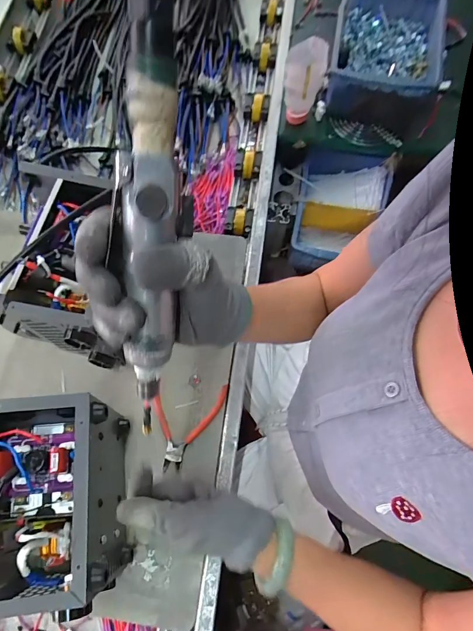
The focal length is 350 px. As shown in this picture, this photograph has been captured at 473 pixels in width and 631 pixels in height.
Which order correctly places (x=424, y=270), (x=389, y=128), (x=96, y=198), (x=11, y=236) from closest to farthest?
1. (x=424, y=270)
2. (x=96, y=198)
3. (x=11, y=236)
4. (x=389, y=128)

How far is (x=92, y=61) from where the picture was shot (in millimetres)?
923

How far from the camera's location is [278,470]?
0.518 m

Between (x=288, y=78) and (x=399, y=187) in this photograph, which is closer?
(x=288, y=78)

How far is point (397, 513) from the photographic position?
246mm

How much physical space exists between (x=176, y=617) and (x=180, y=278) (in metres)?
0.438

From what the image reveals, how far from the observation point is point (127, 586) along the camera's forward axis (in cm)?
39.6

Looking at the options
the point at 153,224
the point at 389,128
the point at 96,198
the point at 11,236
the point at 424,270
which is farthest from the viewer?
the point at 389,128

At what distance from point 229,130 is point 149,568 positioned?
2.827 feet

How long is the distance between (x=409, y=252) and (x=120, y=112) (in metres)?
0.786

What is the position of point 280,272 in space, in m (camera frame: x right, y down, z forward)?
(0.092, -0.083, 0.842)

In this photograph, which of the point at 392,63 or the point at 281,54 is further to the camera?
the point at 281,54

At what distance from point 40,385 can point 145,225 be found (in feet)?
1.372

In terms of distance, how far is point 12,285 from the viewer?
416 millimetres

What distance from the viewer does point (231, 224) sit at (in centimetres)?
68.5

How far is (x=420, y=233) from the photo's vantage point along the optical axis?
0.286m

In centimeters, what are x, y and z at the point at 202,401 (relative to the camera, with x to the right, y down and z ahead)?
(-5.4, 13.6, 51.7)

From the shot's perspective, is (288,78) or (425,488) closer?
(425,488)

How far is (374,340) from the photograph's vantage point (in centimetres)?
28.5

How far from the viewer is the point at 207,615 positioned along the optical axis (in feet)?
1.258

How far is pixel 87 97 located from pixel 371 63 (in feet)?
1.957

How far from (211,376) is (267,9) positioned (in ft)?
3.005

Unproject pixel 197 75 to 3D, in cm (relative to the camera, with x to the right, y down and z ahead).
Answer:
(-9.4, -50.2, 86.8)
